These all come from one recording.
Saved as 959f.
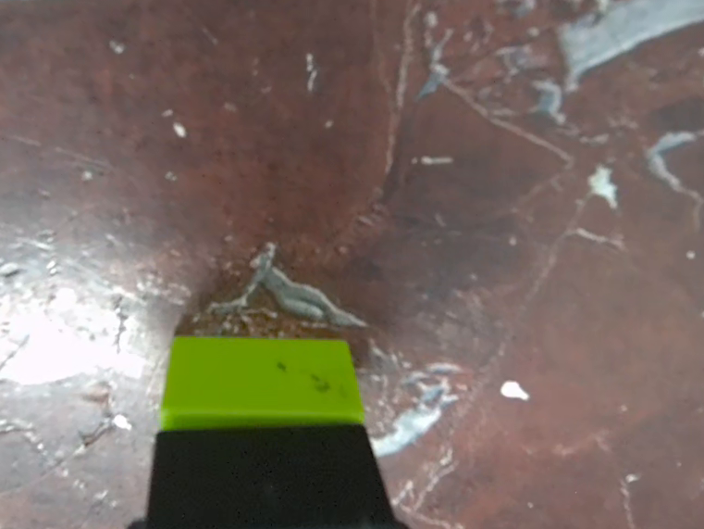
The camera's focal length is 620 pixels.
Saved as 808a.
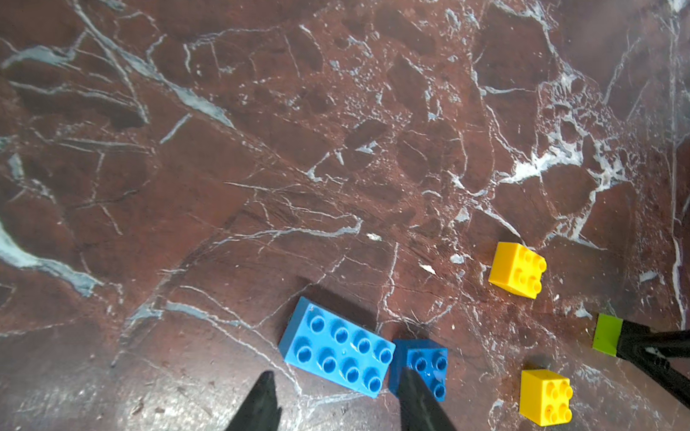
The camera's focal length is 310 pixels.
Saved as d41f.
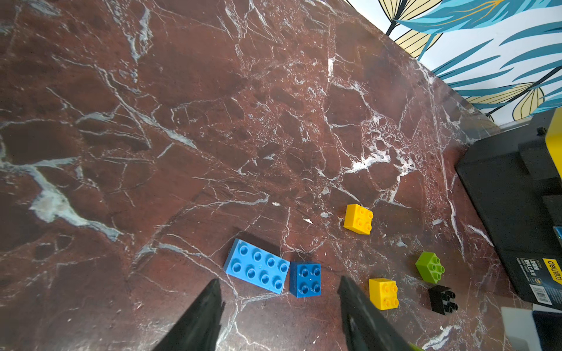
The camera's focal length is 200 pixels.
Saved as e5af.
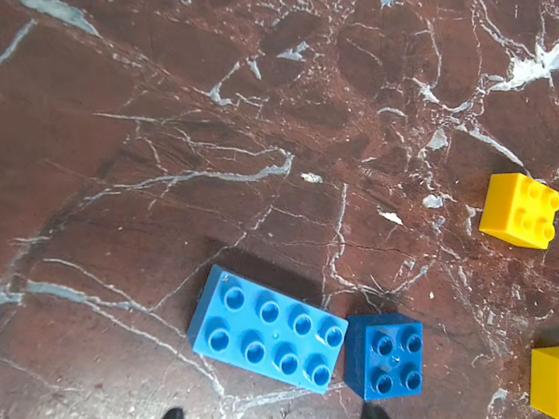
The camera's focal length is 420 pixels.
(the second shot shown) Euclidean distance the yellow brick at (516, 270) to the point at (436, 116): 125 millimeters
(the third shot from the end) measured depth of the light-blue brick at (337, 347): 182 millimeters
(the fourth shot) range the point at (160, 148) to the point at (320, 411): 141 millimeters
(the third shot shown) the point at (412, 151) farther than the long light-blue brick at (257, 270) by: 184 millimeters
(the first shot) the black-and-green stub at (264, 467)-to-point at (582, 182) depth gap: 24 millimeters
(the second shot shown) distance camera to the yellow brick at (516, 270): 241 millimeters
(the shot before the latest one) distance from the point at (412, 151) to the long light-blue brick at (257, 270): 365 millimeters
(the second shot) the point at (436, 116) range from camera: 238 millimeters
